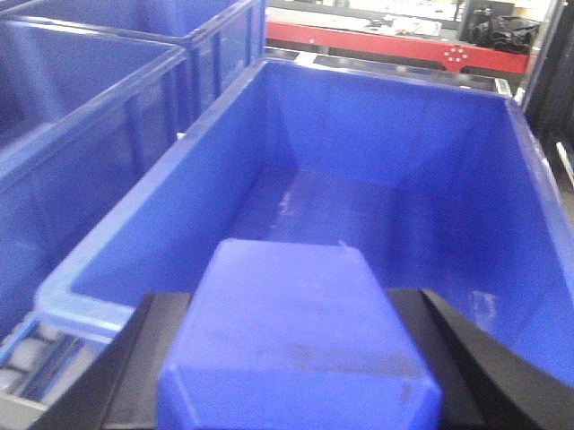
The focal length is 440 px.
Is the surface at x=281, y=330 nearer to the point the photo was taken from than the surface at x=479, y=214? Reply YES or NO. YES.
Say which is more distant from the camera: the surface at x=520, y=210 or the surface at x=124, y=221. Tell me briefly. The surface at x=520, y=210 is further away.
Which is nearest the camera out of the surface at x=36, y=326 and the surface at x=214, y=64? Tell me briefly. Looks like the surface at x=36, y=326.
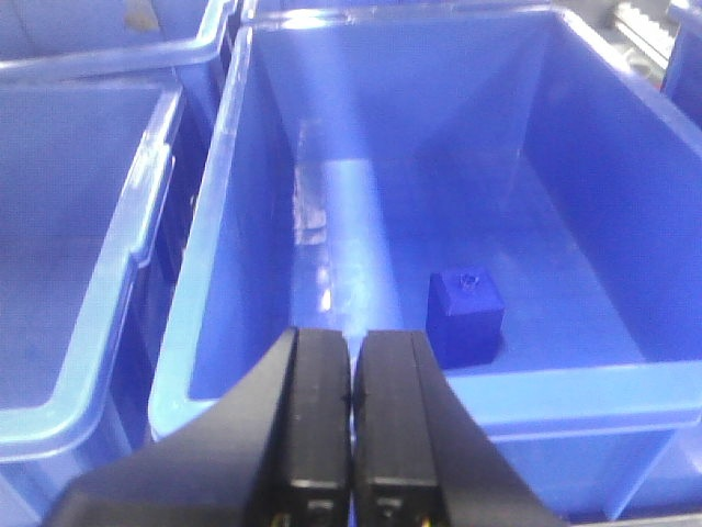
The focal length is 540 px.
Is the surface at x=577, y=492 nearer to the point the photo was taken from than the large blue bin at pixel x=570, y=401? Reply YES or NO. NO.
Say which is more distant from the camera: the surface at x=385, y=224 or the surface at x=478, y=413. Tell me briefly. The surface at x=385, y=224 is further away.
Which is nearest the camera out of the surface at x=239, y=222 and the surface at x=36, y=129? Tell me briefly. Looks like the surface at x=239, y=222.
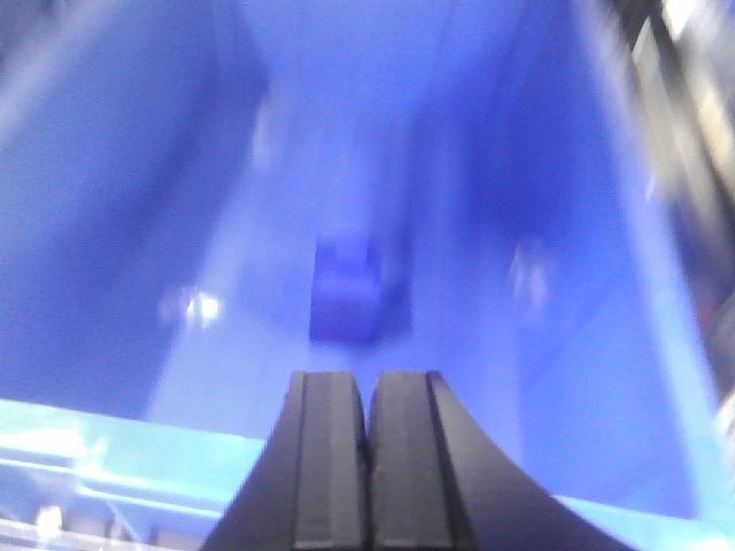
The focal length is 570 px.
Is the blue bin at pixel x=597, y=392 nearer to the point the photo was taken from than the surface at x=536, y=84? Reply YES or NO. YES.
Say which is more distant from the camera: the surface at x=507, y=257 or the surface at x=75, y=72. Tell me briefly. The surface at x=507, y=257 is further away.
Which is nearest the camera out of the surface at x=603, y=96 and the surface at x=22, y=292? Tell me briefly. Looks like the surface at x=22, y=292.
